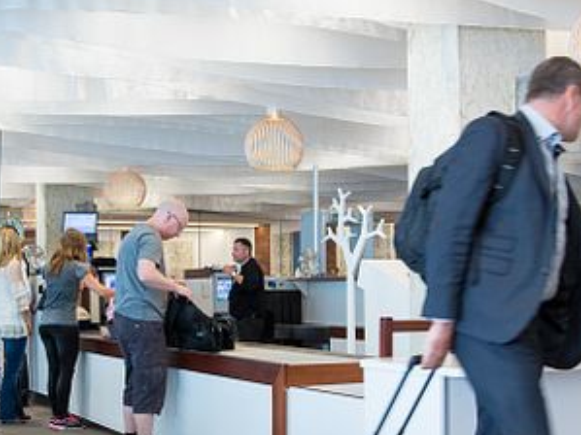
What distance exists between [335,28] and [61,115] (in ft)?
16.2

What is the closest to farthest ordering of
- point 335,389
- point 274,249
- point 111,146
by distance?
point 335,389 → point 111,146 → point 274,249

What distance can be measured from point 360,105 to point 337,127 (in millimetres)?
2551

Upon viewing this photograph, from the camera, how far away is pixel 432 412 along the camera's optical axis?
3.81 meters

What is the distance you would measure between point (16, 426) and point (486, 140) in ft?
19.3

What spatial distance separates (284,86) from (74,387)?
3826mm

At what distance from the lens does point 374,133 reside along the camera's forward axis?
14259 millimetres

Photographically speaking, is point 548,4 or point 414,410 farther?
point 548,4

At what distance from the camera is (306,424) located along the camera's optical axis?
501cm

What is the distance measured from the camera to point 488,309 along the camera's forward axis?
3079mm

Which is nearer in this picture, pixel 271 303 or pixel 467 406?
pixel 467 406

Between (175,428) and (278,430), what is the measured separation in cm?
132

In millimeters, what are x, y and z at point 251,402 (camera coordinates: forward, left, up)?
(5455, 194, -930)

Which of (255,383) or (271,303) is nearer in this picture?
(255,383)

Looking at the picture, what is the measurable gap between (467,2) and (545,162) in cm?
468

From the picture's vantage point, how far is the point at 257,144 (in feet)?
34.0

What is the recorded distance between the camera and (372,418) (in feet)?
13.6

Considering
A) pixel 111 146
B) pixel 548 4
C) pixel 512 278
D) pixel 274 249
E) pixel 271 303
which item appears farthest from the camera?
pixel 274 249

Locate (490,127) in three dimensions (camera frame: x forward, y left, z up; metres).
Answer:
(3.13, -0.57, 0.26)

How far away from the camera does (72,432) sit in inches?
303

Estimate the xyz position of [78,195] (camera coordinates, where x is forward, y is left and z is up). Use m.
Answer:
(18.96, 3.67, 0.39)

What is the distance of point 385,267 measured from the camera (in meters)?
8.84

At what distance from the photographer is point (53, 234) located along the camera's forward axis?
18688mm
